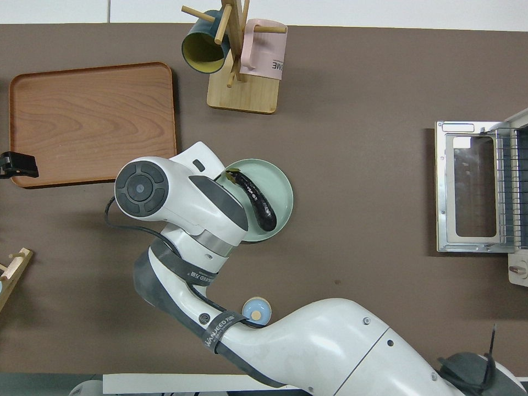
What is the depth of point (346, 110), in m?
0.875
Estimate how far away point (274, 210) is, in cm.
83.7
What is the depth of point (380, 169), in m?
0.857
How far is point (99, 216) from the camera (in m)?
0.842
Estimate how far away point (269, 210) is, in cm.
82.0
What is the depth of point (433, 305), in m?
0.838
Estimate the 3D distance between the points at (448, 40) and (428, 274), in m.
0.546
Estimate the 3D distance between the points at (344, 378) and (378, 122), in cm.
64.1
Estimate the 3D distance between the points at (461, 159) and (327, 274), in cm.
39.9
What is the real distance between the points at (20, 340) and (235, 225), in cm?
65.7
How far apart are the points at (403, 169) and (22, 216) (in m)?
0.865
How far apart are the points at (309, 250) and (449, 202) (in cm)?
32.1
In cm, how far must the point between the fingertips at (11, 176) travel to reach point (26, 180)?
17.4
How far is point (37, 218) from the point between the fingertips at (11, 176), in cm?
18.3
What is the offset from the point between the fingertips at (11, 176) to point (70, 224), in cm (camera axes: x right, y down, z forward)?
2.6, 9.8, 15.2
